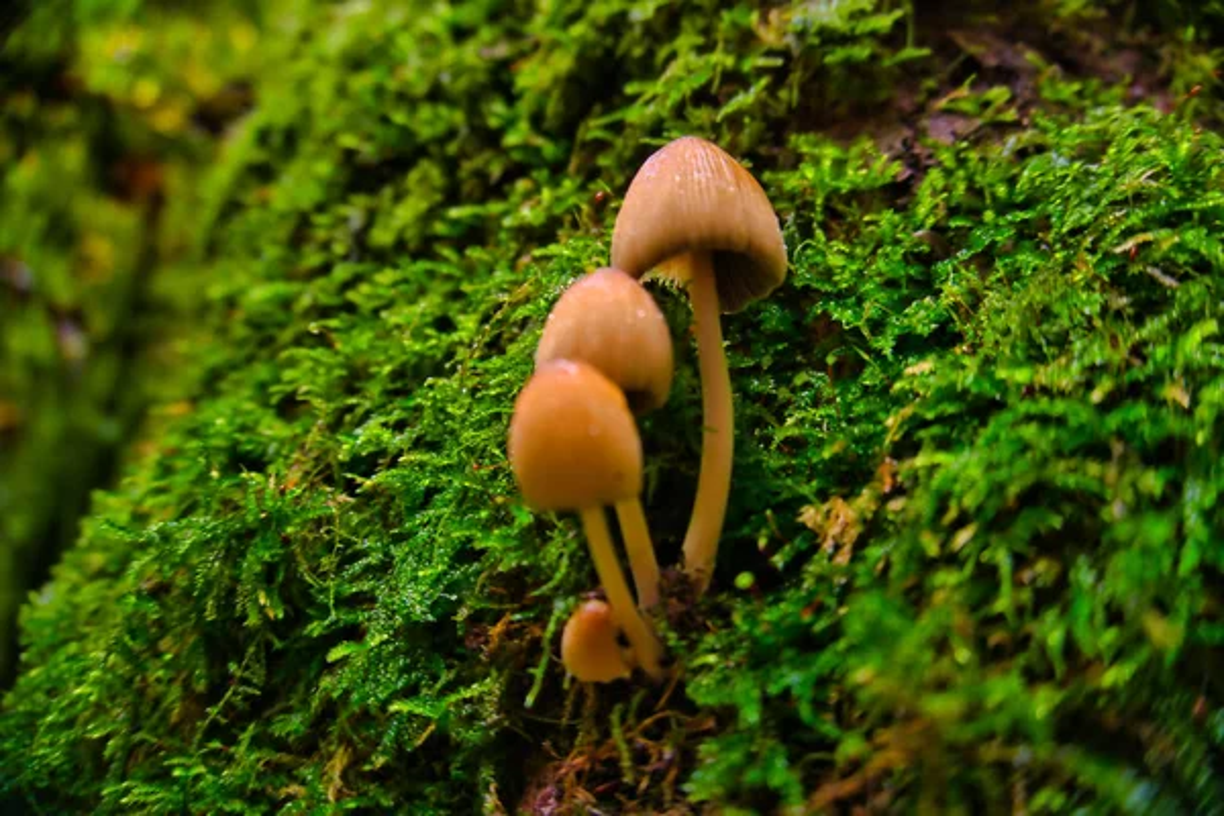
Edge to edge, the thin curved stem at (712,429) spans 0.003 meters.
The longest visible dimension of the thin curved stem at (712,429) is 0.038 meters.
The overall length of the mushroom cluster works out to 0.059 meters.
